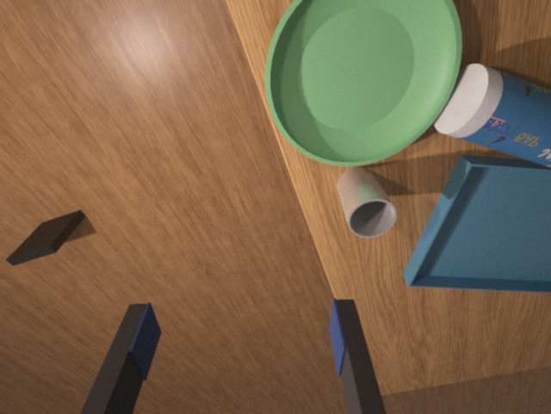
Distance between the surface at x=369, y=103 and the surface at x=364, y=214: 4.9 inches
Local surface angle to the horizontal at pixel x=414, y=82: 21°
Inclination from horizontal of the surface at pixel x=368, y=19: 0°
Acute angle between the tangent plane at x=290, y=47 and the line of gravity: 62°
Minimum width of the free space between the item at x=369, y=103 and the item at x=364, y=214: 0.5 inches
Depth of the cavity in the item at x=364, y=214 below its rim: 2.5 inches
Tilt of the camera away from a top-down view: 35°
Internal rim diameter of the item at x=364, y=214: 1.8 inches
